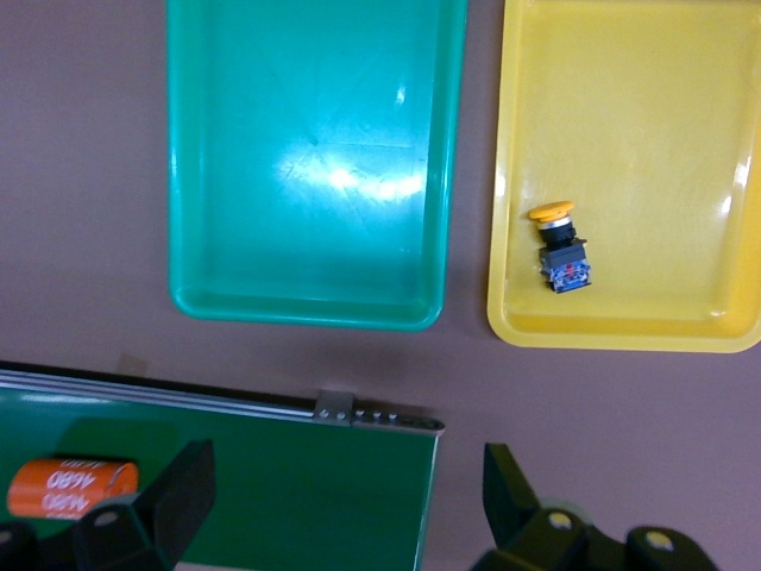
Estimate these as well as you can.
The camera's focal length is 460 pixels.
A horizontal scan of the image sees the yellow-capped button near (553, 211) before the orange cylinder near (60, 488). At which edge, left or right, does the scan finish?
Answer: Left
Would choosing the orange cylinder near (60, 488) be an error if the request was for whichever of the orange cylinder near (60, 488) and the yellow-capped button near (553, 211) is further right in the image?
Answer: Yes
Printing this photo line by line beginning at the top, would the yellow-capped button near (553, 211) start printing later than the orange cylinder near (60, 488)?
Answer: No
